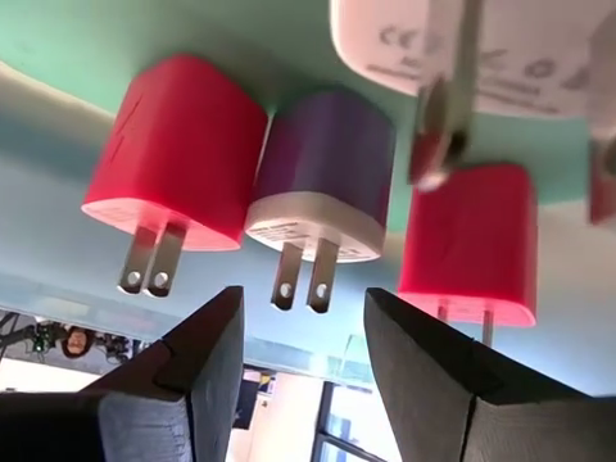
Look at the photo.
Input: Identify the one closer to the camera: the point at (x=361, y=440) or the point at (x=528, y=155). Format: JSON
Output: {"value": "point at (x=528, y=155)"}
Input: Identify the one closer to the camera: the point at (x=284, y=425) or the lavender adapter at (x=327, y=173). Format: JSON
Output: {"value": "lavender adapter at (x=327, y=173)"}
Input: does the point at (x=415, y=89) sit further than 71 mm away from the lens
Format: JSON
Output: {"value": true}
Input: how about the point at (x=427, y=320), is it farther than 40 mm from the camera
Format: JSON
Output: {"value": true}
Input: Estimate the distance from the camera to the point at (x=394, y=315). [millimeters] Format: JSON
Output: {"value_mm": 86}
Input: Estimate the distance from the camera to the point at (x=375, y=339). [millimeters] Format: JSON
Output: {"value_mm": 97}
